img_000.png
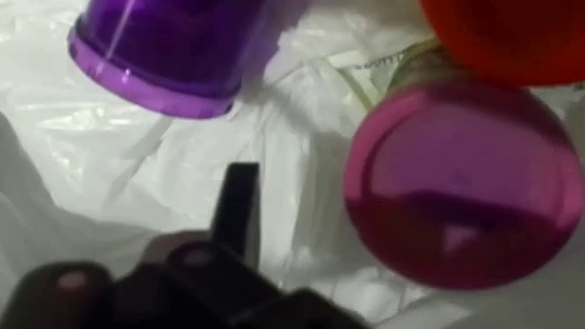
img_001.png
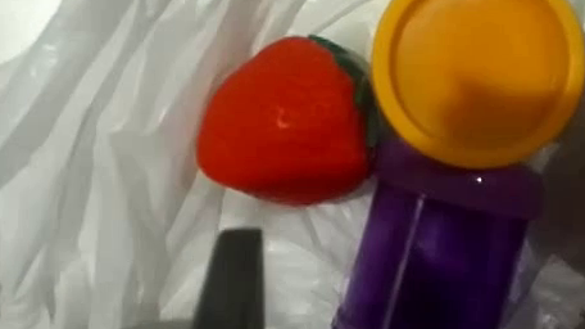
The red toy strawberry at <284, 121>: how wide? Roughly 1.7 inches
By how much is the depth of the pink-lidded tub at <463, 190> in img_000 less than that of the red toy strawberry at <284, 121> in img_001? 3.2 inches
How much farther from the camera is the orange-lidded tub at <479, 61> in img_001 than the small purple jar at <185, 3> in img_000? 2.4 inches
